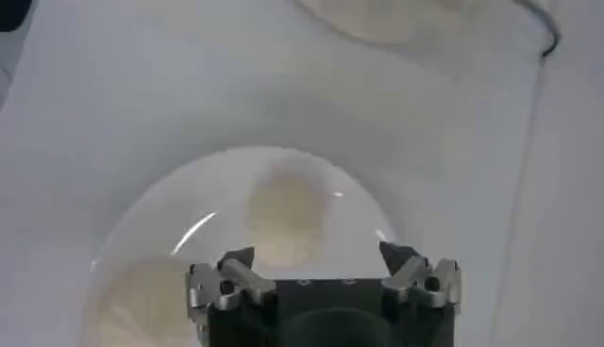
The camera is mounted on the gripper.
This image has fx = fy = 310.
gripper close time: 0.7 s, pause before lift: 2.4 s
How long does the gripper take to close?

The gripper takes 0.7 s to close.

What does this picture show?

A gripper is above a plate holding pale, rounded items on a light surface, with part of another round object at the top.

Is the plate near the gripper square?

No, it's round.

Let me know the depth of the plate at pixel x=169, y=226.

about 28.8 centimetres

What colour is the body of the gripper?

The gripper's body is black.

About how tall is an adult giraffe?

Around 5 metres

